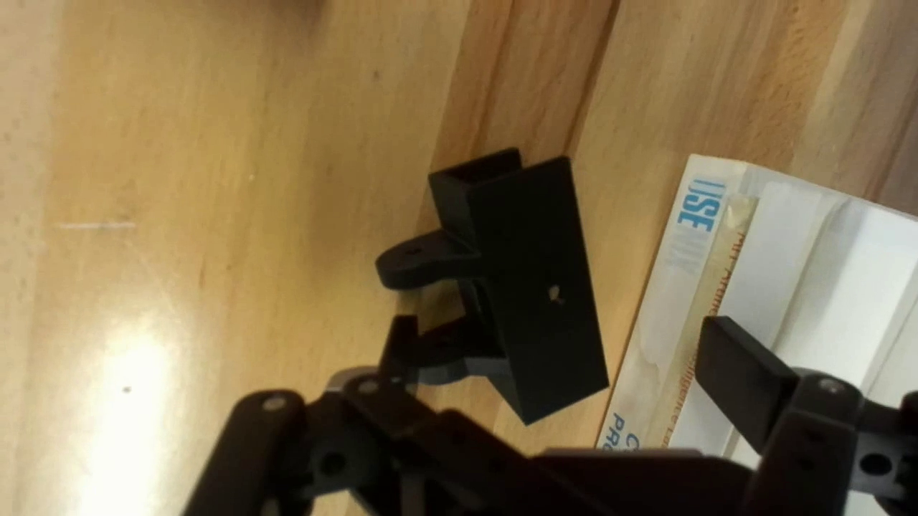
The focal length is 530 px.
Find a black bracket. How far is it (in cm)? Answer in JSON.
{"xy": [505, 248], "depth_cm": 14.2}
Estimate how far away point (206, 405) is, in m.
0.158
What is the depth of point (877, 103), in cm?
21.1
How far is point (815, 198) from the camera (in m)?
0.161
